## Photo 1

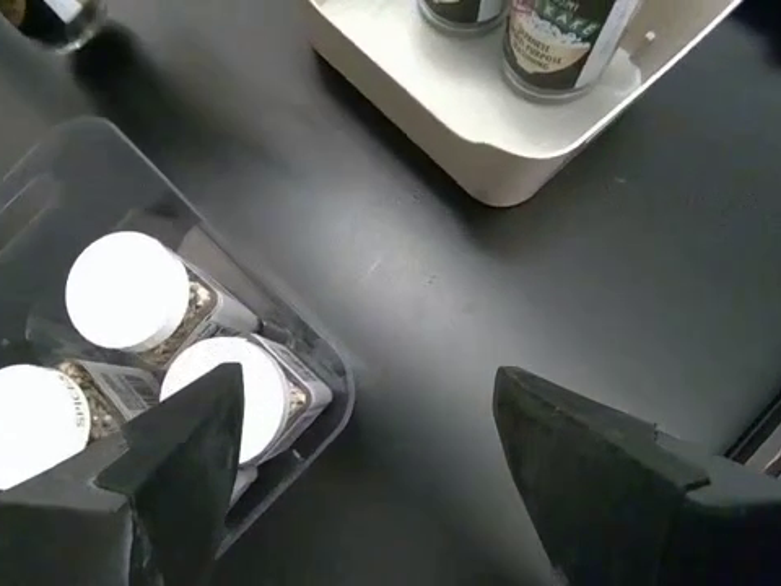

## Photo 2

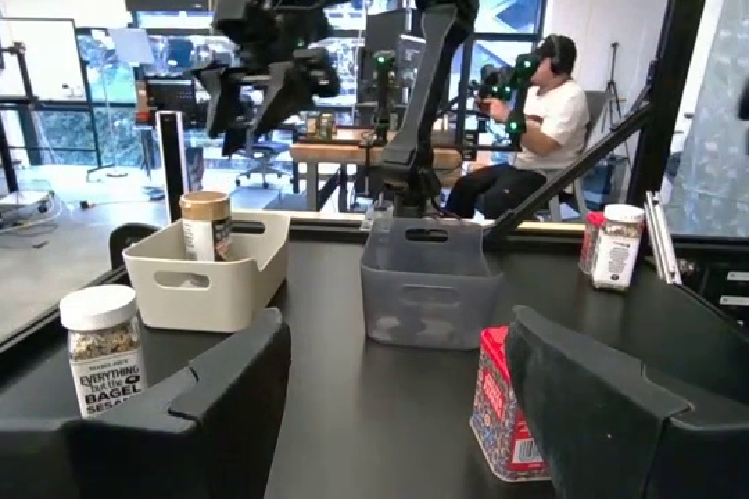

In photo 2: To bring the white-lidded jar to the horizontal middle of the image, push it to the right.
